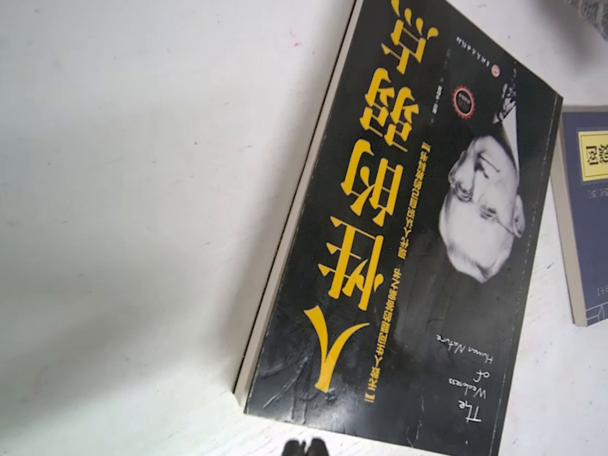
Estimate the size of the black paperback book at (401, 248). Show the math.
Real size: about 20.5 cm
Endpoints: (364, 436), (450, 5)
Size in the image = sqrt((450 - 364)^2 + (436 - 5)^2) = 439 px
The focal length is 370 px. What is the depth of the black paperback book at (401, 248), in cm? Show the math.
Depth = focal length * real size / size in the image = 370 * 20.5 / 439 = 17.3 cm
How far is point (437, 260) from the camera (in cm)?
18.2
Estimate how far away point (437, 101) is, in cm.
18.6
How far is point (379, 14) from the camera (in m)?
0.17
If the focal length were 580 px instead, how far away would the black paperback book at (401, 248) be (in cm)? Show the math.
Depth = focal length * real size / size in the image = 580 * 20.5 / 439 = 27.1 cm
